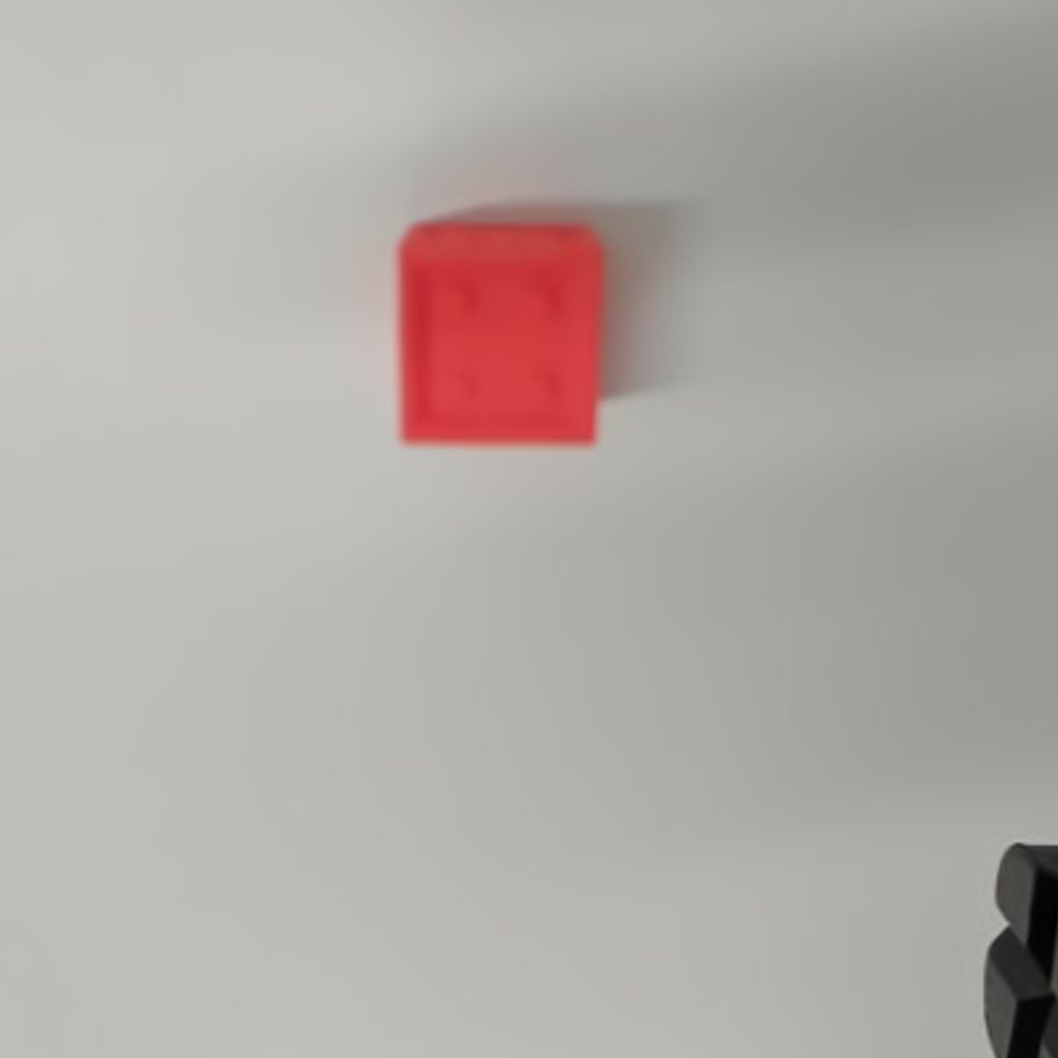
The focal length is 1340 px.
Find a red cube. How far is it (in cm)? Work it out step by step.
Location: (498, 299)
Edges: (502, 227), (502, 442)
Size in pixels = 442 - 227 = 215 px
True size ~ 6.0 cm
Depth = focal length * true size / size in pixels = 1340 * 6.0 / 215 = 37.4 cm
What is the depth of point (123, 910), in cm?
46.7
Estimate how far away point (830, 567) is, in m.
0.426
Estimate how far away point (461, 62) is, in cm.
38.5
